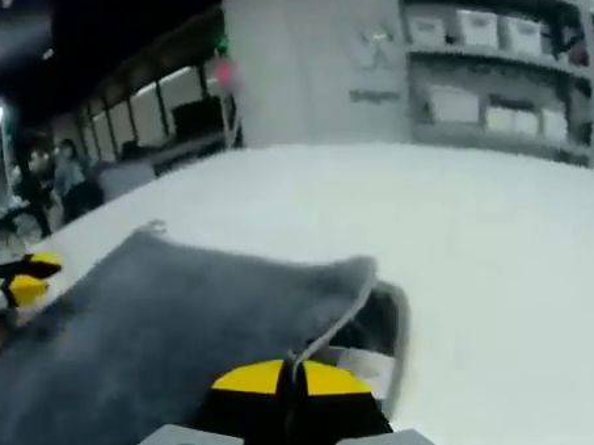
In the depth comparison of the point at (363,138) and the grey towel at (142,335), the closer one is the grey towel at (142,335).
